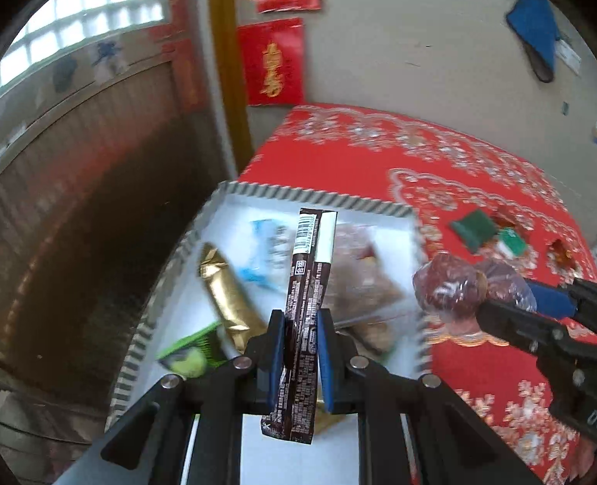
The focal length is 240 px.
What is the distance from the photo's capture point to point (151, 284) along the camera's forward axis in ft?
1.48

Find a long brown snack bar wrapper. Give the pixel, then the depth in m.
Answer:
(307, 298), 0.126 m

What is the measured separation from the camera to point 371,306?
159mm

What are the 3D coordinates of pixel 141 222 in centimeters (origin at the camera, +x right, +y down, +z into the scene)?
(-31.2, -4.3, 40.0)

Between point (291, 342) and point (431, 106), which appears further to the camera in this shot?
point (431, 106)

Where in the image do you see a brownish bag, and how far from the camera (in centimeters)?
(364, 275), 16.8 centimeters

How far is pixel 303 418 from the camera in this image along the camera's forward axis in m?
0.09

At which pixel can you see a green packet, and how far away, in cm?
(189, 352), 15.0 cm

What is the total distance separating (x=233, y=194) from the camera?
0.28 meters

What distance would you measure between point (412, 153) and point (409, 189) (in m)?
0.13

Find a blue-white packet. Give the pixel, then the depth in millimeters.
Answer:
(264,252), 213 millimeters

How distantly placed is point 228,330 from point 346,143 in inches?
14.69

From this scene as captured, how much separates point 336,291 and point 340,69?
23.46 inches

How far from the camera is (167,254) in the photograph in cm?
49.9

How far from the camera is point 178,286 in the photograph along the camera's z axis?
0.20m

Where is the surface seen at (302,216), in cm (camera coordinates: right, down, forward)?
(0.3, -1.7, 16.0)

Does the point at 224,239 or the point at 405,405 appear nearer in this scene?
the point at 405,405

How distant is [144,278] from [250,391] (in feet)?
1.56

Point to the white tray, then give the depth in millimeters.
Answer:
(302, 193), 256 millimeters

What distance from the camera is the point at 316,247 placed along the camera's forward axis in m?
0.14

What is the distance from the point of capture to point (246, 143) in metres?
0.69

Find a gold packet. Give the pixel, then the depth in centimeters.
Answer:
[225,295], 18.4 centimeters

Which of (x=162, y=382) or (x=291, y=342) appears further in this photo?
(x=291, y=342)
